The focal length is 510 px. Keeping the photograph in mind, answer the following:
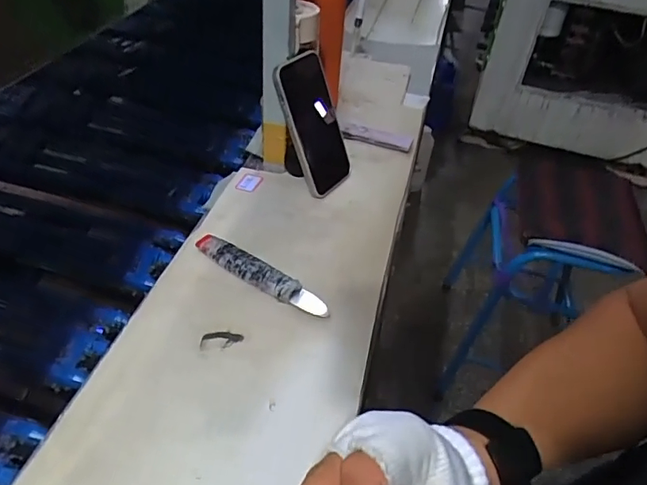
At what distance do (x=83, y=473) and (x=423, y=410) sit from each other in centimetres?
87.4

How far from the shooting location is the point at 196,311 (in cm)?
48.3

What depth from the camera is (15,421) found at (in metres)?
0.459

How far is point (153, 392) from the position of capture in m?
0.415

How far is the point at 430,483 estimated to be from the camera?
27.7cm

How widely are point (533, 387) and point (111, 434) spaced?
32.3 centimetres

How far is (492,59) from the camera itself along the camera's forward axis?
1865 millimetres

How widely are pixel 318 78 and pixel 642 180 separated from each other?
1825mm

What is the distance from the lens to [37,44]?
66.9cm

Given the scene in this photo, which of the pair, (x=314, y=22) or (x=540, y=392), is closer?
(x=540, y=392)

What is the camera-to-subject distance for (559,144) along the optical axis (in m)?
2.005

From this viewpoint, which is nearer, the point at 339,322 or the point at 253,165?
the point at 339,322

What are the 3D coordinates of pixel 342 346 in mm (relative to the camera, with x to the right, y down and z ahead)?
(17, 96, 466)

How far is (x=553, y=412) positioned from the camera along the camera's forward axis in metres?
0.365

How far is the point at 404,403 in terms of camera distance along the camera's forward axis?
1.141 meters

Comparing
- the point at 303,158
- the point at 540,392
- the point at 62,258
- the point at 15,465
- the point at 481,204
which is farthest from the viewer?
the point at 481,204

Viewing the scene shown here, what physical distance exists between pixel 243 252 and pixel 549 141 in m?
1.795

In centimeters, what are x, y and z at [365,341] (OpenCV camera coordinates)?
(4.0, 9.4, 47.6)

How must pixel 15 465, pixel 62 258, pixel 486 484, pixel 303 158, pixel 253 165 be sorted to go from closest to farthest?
pixel 486 484 → pixel 15 465 → pixel 303 158 → pixel 62 258 → pixel 253 165

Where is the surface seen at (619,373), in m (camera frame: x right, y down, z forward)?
(0.212, 0.094, 0.362)

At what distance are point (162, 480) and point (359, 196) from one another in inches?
15.51

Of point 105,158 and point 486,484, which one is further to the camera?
point 105,158

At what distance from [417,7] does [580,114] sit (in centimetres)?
99.0
